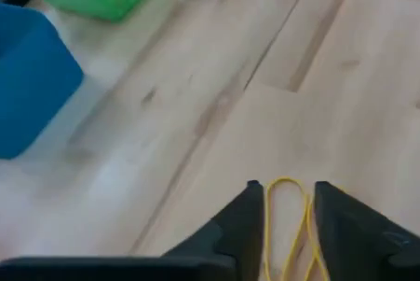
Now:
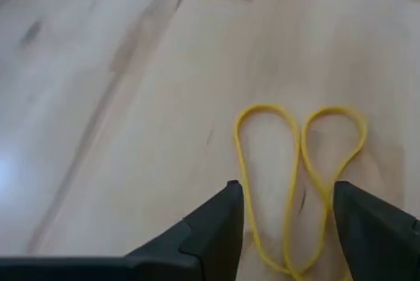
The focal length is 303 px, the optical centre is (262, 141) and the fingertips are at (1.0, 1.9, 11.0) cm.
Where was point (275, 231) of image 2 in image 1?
[280, 264]
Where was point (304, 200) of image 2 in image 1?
[301, 249]
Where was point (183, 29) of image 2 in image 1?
[246, 109]
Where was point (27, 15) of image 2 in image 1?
[147, 83]
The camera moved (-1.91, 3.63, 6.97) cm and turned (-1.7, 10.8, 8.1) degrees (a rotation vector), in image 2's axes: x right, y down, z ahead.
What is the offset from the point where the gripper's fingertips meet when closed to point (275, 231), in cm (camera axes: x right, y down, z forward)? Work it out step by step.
Match in image 1: (280, 264)
Lens distortion: small
Corrected for the turn = (280, 264) rotated by (1.7, -10.8, -8.1) degrees = (239, 254)
Parallax in x = 239 - 275 = -36 px
Pixels from centre = 239 - 262 = -23 px
Depth = (focal length * move right - pixels from centre * move ahead) / parallax = (303 * (-1.91) - (-23) * 6.97) / (-36) = (-578.73 - (-160.31)) / (-36) = -418.42 / (-36) = 11.6 cm
Right of the camera = (x - centre x) * depth / focal length = (275 - 262) * 11.6 / 303 = 0.5 cm
Down from the camera = (y - centre y) * depth / focal length = (231 - 141) * 11.6 / 303 = 3.4 cm
From the fingertips = (right, down, depth) - fingertips = (0.5, 3.4, 11.6) - (1.0, 1.9, 11.0) = (-0.5, 1.5, 0.6) cm
Between the fingers? maybe
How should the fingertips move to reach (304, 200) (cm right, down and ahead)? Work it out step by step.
Match in image 1: (301, 249)
Lens distortion: small
Corrected for the turn = (301, 249) rotated by (1.7, -10.8, -8.1) degrees = (258, 235)
Parallax in x = 258 - 304 = -46 px
Pixels from centre = 258 - 262 = -4 px
Depth = (focal length * move right - pixels from centre * move ahead) / parallax = (303 * (-1.91) - (-4) * 6.97) / (-46) = (-578.73 - (-27.88)) / (-46) = -550.85 / (-46) = 12.0 cm
Right of the camera = (x - centre x) * depth / focal length = (304 - 262) * 12.0 / 303 = 1.7 cm
Down from the camera = (y - centre y) * depth / focal length = (200 - 141) * 12.0 / 303 = 2.3 cm
From the fingertips = (right, down, depth) - fingertips = (1.7, 2.3, 12.0) - (1.0, 1.9, 11.0) = (0.7, 0.4, 1.0) cm
Between the fingers? maybe
